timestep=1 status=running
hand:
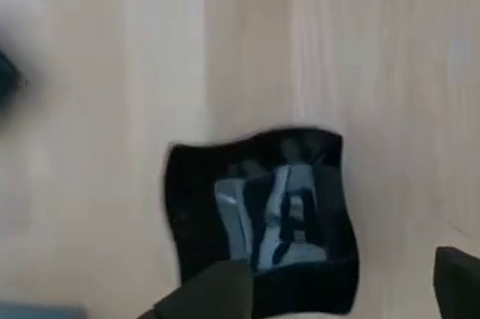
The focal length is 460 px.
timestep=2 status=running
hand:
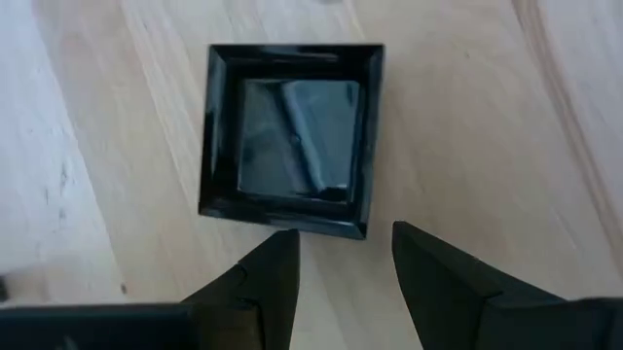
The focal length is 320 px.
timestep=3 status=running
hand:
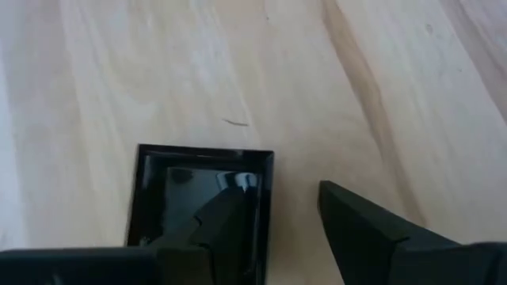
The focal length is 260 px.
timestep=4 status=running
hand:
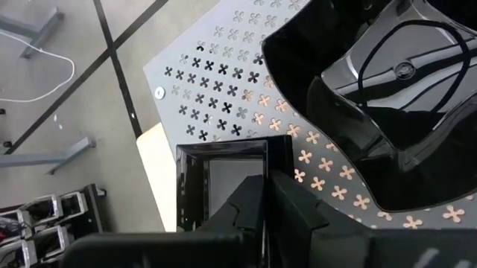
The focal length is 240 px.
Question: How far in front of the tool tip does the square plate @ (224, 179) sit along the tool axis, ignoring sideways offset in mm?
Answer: 16 mm

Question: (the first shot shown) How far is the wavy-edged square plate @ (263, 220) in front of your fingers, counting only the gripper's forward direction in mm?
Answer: 90 mm

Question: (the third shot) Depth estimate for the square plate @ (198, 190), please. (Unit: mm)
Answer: 105 mm

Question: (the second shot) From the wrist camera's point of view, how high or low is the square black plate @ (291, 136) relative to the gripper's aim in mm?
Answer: up: 32 mm

